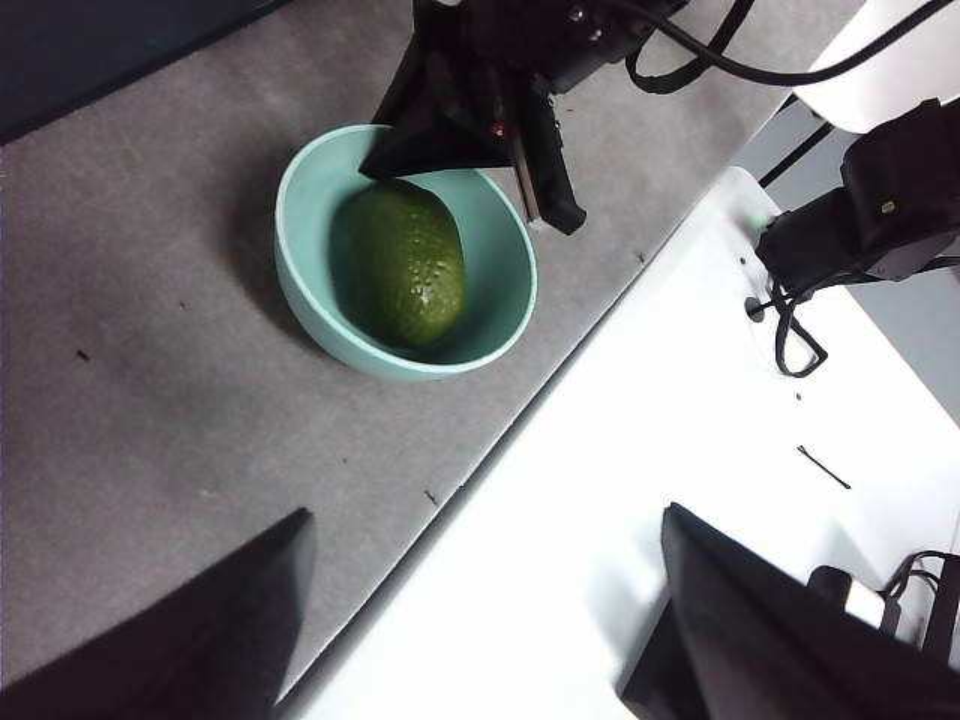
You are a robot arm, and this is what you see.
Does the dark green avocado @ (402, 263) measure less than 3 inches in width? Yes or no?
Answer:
yes
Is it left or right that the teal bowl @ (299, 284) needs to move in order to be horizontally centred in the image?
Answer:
right
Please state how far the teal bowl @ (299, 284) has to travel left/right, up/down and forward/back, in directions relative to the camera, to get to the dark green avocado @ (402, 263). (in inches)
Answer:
1.5 inches to the right, 0.5 inches up, 1.0 inches forward
